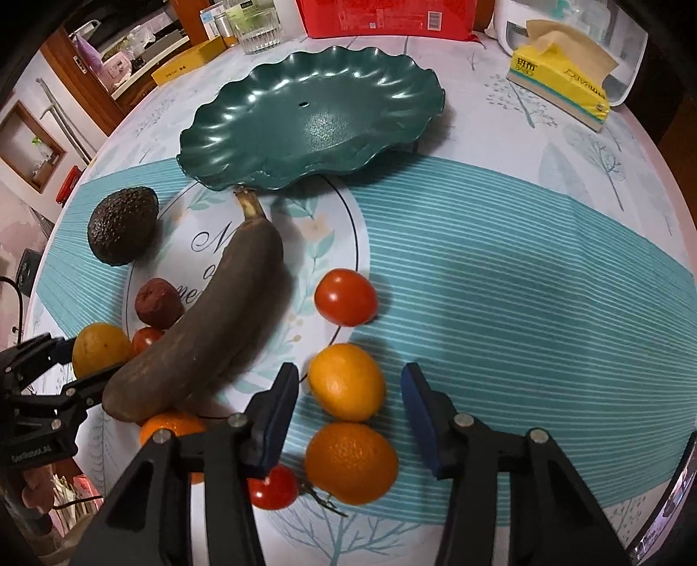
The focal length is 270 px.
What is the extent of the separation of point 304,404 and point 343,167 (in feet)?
0.44

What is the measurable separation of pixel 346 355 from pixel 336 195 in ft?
0.35

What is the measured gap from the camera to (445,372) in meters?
0.12

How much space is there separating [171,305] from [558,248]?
0.824 feet

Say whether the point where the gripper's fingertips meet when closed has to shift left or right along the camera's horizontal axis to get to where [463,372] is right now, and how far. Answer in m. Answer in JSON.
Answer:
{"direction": "right", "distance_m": 0.057}

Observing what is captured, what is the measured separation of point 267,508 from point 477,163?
24.9cm

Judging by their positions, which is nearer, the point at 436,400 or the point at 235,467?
the point at 235,467

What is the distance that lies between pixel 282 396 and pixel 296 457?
2.15 inches

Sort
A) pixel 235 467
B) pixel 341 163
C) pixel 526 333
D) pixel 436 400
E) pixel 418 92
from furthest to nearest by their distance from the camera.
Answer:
pixel 418 92, pixel 341 163, pixel 526 333, pixel 436 400, pixel 235 467

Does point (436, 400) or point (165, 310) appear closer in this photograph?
point (436, 400)

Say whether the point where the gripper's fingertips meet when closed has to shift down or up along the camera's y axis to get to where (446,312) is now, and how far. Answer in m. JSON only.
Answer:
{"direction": "up", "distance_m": 0.030}

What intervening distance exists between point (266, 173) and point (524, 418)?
0.718 feet

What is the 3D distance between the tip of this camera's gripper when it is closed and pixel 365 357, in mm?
23

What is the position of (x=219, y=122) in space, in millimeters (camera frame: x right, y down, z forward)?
(-132, -180, 202)

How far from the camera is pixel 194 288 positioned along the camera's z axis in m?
0.16

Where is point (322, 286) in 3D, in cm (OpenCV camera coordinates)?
(-1.2, -0.6, 12.1)

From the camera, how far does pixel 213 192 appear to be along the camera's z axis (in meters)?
0.18

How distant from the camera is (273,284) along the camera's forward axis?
0.14 metres

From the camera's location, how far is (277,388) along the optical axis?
0.10 m

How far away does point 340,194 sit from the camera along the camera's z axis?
0.16 metres

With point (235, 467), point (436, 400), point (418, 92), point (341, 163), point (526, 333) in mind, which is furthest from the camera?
point (418, 92)

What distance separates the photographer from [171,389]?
101mm

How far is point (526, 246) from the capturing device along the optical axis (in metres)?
0.14

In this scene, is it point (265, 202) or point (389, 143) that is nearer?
point (389, 143)

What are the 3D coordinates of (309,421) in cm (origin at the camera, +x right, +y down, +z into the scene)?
(-2.0, 6.2, 12.5)

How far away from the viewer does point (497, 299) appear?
5.14 inches

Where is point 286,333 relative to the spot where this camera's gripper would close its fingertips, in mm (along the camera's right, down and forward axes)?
(-35, -18, 11)
